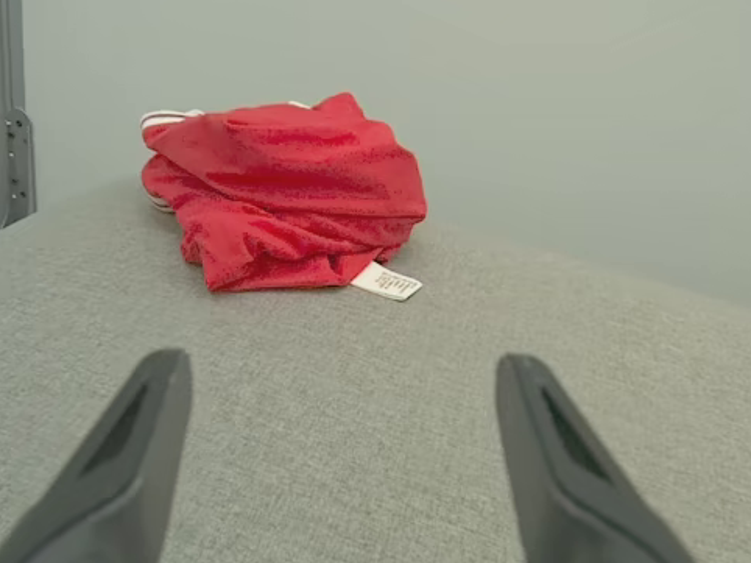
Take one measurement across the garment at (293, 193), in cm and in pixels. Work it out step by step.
Actual size ≈ 13.5 cm
Opposite edges: (168, 207), (419, 181)
Size in pixels = √((419 - 168)² + (207 - 181)²) = 252 px
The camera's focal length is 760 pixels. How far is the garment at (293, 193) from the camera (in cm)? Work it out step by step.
Distance = focal length × actual size / size in pixels = 760 × 13.5 / 252 = 40.7 cm
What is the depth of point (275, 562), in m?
0.24
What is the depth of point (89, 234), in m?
0.42
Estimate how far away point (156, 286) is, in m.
0.38
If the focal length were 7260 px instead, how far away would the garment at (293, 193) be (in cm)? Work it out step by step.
Distance = focal length × actual size / size in pixels = 7260 × 13.5 / 252 = 388.9 cm
